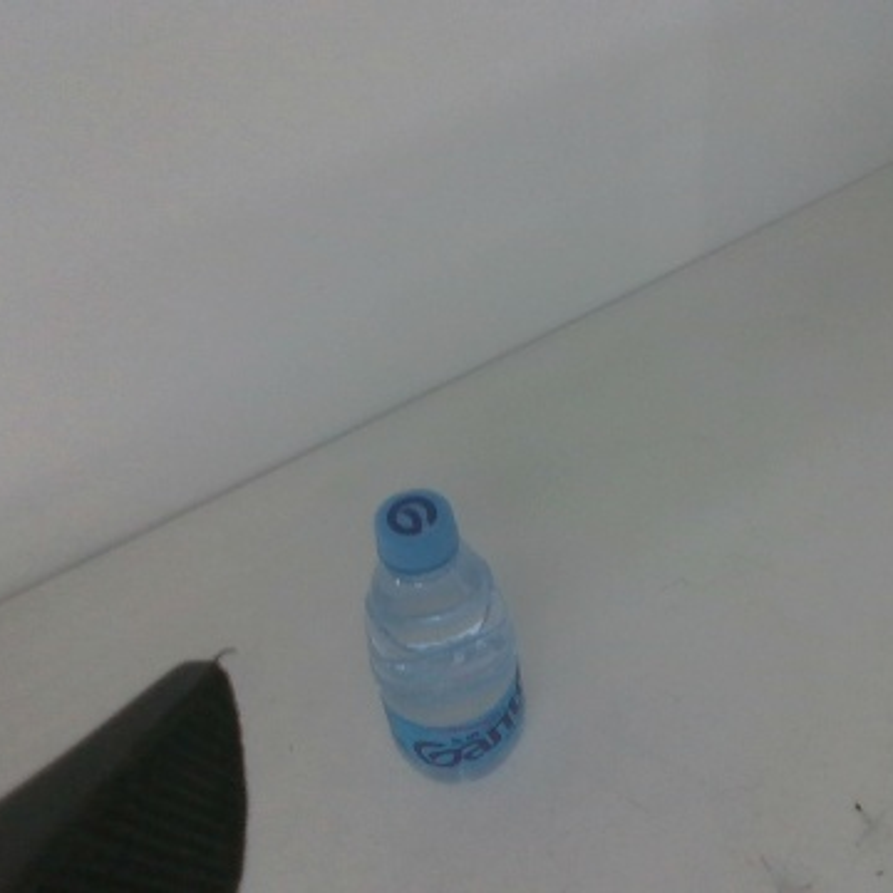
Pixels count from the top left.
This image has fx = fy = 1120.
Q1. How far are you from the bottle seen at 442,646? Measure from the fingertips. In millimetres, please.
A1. 339

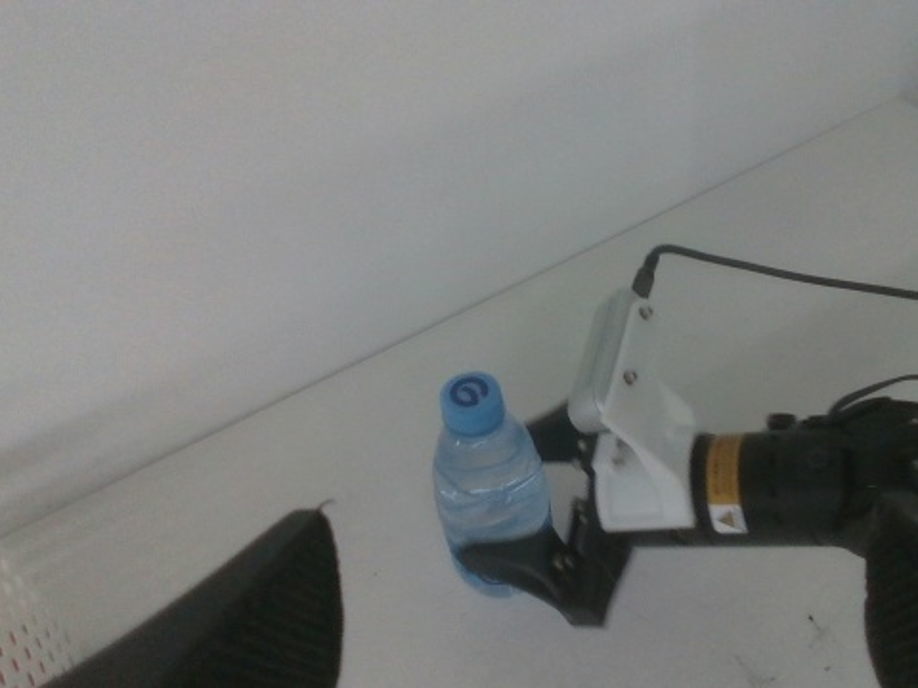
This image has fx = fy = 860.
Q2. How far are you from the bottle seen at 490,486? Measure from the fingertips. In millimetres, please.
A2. 334

